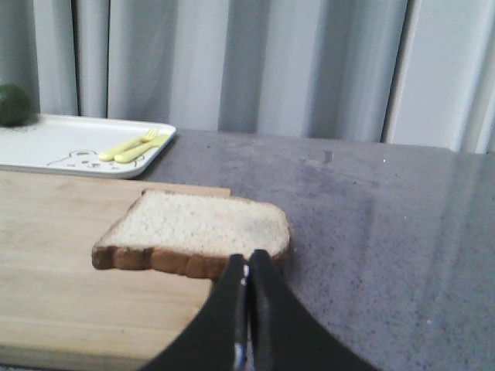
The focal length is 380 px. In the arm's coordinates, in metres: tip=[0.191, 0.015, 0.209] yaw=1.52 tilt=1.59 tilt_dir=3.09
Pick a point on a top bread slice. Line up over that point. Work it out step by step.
Top bread slice: pixel (171, 232)
Where the gripper would land: below the image
Gap right in the image ≈ -0.059 m
Gap up in the image ≈ 0.162 m
Image right, in the arm's axes = (cos(yaw), sin(yaw)) = (cos(1.52), sin(1.52)) = (0.051, 0.999)
Image up, in the arm's axes = (-sin(yaw), cos(yaw)) = (-0.999, 0.051)
Move = gap right * image right + gap up * image up = -0.059 * (0.051, 0.999) + 0.162 * (-0.999, 0.051) = (-0.165, -0.051) m
Target = tip + move = (0.191, 0.015) + (-0.165, -0.051) = (0.026, -0.036) m
Distance to move = sqrt((-0.165)^2 + (-0.051)^2) = 0.173 m
Already lined up (within 0.02 m)? 0.173 >= 0.02, so no
